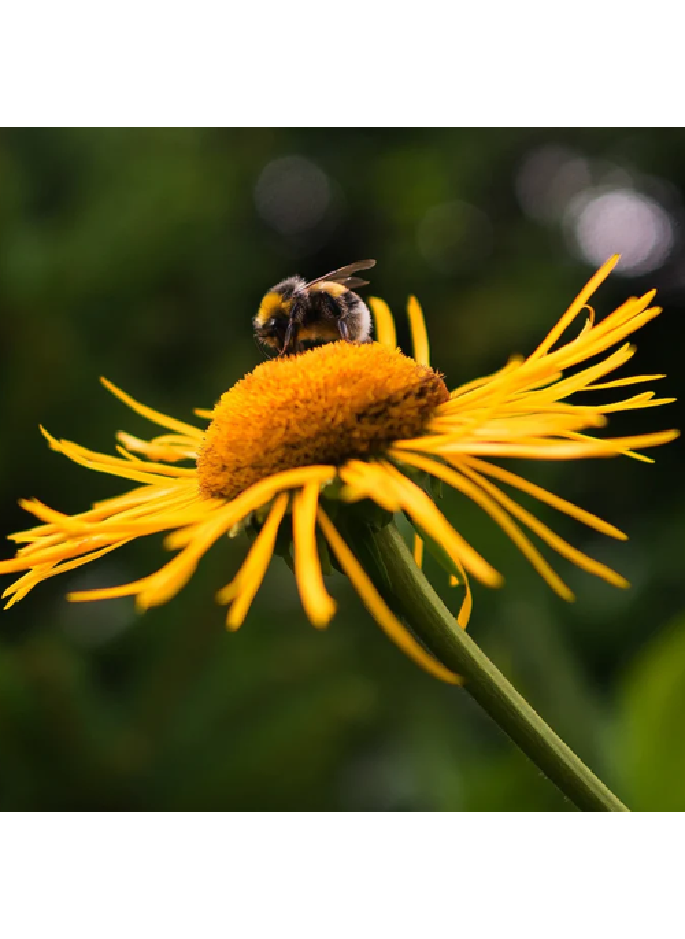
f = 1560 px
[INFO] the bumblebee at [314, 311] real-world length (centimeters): 1.8
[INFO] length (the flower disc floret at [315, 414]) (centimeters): 3.4
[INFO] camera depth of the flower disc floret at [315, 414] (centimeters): 20.7
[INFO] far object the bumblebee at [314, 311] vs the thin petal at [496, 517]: bumblebee
